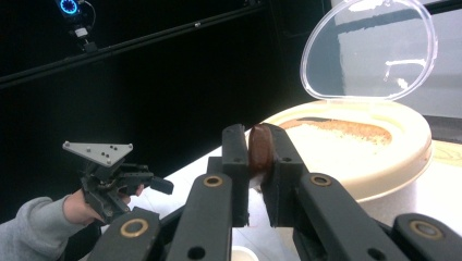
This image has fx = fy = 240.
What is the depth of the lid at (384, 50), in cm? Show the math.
Physical span ≈ 15.7 cm
Endpoints: (304, 50), (436, 50)
Span in pixels = 436 - 304 = 132 px
Depth = focal length × physical span / span in pixels = 240 × 15.7 / 132 = 28.5 cm
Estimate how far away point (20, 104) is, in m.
0.875
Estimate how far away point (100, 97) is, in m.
1.010
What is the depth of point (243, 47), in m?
1.332
